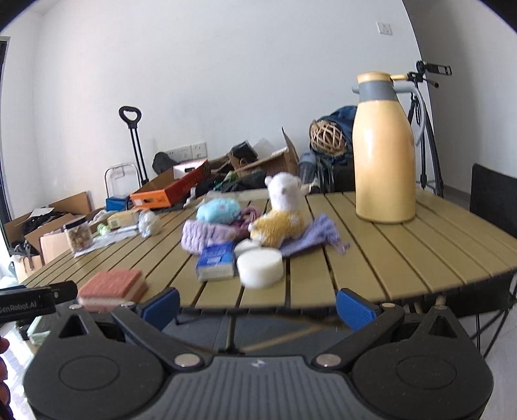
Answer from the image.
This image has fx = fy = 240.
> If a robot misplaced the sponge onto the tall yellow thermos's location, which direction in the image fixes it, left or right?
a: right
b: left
b
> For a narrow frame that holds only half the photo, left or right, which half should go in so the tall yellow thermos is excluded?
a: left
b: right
a
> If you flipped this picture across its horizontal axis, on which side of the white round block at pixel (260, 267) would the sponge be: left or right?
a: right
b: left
b
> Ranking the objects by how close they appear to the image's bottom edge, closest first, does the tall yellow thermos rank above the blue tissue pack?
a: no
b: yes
a
